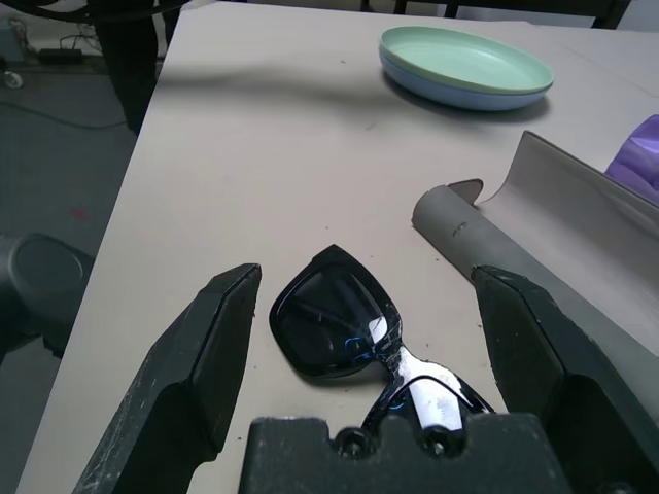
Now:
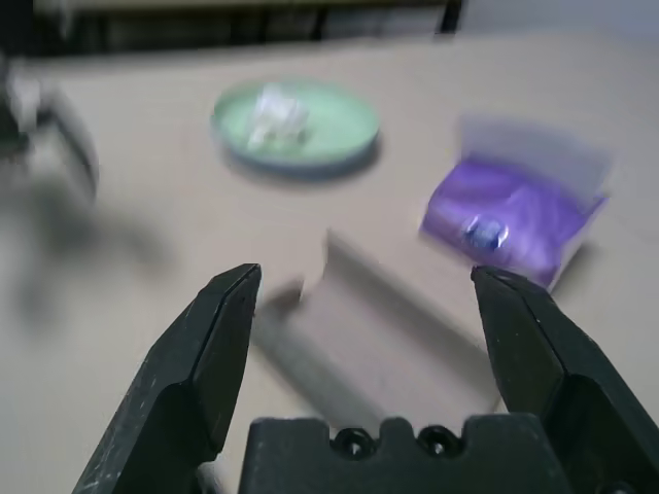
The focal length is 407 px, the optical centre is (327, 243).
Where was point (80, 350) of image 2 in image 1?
[251, 195]
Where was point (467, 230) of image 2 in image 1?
out of view
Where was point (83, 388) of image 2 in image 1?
[254, 225]
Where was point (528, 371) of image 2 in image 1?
on the gripper
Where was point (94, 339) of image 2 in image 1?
[264, 189]
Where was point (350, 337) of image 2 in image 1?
[534, 246]
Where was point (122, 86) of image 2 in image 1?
[286, 16]
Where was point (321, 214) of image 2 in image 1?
[490, 143]
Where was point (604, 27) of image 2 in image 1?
out of view
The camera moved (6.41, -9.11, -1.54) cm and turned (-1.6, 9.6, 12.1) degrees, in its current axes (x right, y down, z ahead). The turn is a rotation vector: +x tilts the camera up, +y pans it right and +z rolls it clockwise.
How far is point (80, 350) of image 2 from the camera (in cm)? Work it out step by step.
Match in image 1: (251, 195)
Lens distortion: small
Without the rotation = (251, 195) rotated by (1.6, -9.6, -12.1) degrees = (167, 206)
Parallax in y = 206 − 350 = -144 px
Pixels from centre = 206 − 243 = -37 px
Depth = (focal length × move down − pixels from centre × move ahead) / parallax = (407 × (-9.11) − (-37) × (-1.54)) / (-144) = (-3707.77 − 56.98) / (-144) = -3764.75 / (-144) = 26.1 cm
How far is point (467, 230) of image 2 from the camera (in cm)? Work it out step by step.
Match in image 1: out of view, so can't triangulate
Depth by eye ≈ 32.2 cm
